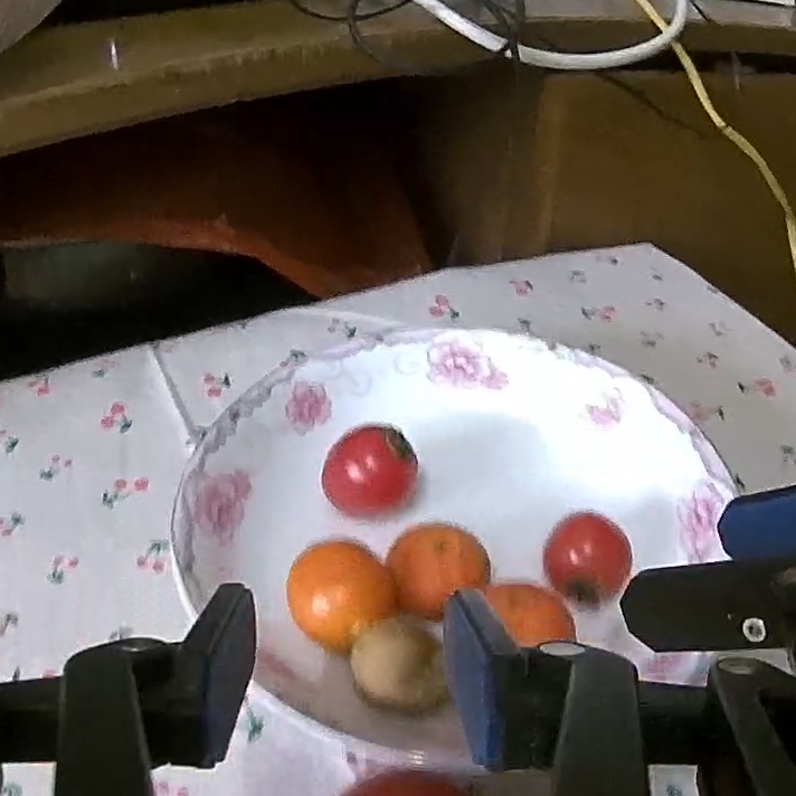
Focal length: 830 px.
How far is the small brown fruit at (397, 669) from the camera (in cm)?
23.1
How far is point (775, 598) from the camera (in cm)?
13.6
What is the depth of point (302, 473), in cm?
30.0
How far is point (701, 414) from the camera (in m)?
0.335
